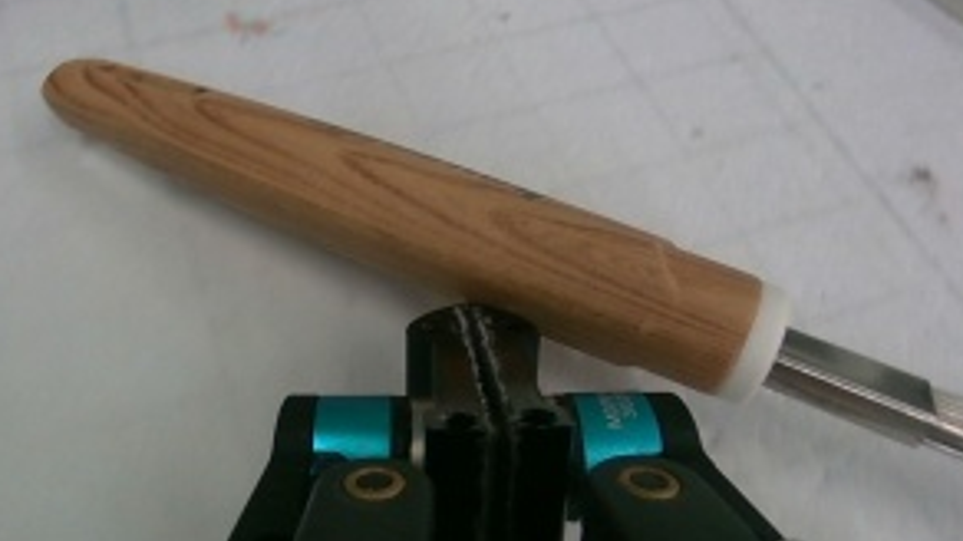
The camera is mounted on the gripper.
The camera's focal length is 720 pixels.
metal shaft position in the image:
(911, 400)
length (the wooden handle near (403, 222)) (centimetres):
13.2
